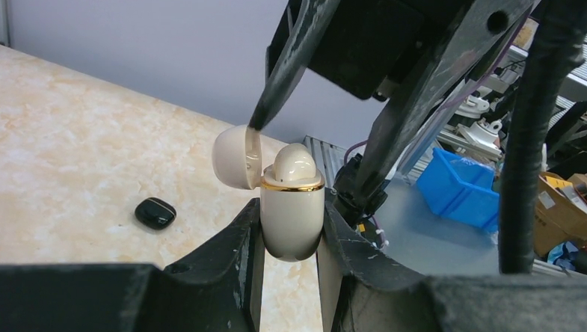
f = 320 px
- From this vantage point, how far off is the spot at (363, 115) in meters? Return JSON.
- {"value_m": 0.85}
- From this vantage point, how far off is the spot at (117, 13) in meters? Return JSON.
- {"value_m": 0.69}
- From this vantage point, how far off is the spot at (567, 259) in meters? Return JSON.
- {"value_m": 2.49}
- From this vantage point, how far off is the spot at (494, 37) in meters? Return JSON.
- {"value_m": 0.12}
- From this vantage point, how far off is the spot at (131, 183) in meters? Return JSON.
- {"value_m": 0.51}
